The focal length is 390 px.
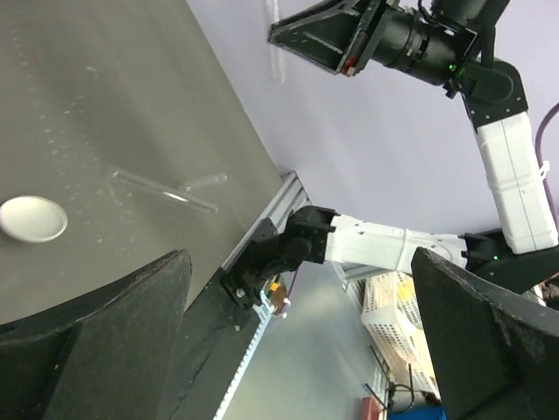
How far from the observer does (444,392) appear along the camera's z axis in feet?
0.371

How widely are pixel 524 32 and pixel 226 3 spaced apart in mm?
557

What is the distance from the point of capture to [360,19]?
378 mm

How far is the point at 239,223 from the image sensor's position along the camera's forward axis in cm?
65.1

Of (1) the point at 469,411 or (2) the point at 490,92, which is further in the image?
(2) the point at 490,92

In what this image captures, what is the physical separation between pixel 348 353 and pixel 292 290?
0.791ft

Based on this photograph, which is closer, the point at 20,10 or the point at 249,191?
the point at 20,10

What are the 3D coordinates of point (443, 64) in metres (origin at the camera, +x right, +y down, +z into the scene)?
(0.176, -0.157, 0.405)

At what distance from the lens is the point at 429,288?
126 millimetres

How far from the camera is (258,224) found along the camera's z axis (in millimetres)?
697

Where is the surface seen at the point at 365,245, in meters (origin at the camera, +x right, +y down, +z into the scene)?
(0.121, 0.049, 0.537)

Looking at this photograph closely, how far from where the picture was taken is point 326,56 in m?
0.410

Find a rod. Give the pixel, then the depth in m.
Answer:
[165, 189], 0.526 m

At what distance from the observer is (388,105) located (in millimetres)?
768

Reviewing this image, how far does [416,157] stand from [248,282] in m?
0.451

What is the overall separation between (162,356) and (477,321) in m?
0.092

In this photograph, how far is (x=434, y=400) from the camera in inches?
40.39

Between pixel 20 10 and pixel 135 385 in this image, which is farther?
pixel 20 10
